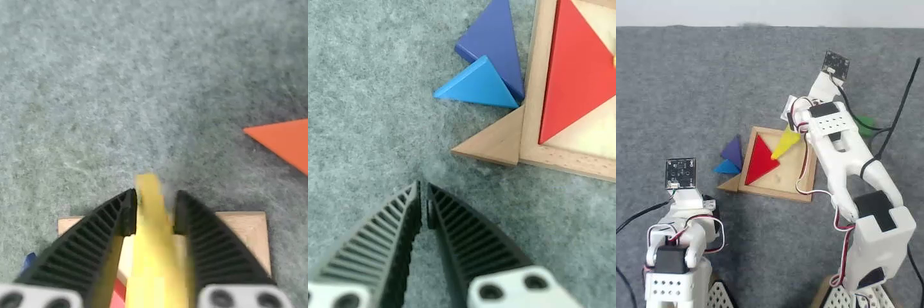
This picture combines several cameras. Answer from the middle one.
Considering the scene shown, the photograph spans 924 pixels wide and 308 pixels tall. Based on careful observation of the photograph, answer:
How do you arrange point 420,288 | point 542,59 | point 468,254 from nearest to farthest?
point 468,254, point 420,288, point 542,59

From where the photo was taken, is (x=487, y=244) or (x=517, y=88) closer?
(x=487, y=244)

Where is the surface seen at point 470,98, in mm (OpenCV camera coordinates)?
(4, -30, 156)

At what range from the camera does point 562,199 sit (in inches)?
6.09

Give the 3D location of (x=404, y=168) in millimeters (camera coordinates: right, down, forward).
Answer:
(-29, 7, 146)

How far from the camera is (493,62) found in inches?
6.35

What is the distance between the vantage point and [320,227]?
135 mm

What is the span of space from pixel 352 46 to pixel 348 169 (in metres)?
0.067

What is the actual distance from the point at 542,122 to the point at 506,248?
87 millimetres

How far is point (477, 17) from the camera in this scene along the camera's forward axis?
6.67 inches

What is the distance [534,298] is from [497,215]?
0.262 ft

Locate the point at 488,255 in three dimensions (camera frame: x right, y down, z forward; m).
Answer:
(0.008, 0.031, 0.088)

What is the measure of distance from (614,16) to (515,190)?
4.89 inches

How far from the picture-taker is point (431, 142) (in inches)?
5.91

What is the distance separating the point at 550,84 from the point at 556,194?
60 mm

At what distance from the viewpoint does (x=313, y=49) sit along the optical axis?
153mm

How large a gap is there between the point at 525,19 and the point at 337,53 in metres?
0.109

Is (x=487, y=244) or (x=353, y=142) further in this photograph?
(x=353, y=142)

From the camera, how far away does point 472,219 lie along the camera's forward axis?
0.106m

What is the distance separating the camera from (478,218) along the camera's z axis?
105mm

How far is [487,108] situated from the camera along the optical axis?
16.0 centimetres

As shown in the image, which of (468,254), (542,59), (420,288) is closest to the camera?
(468,254)
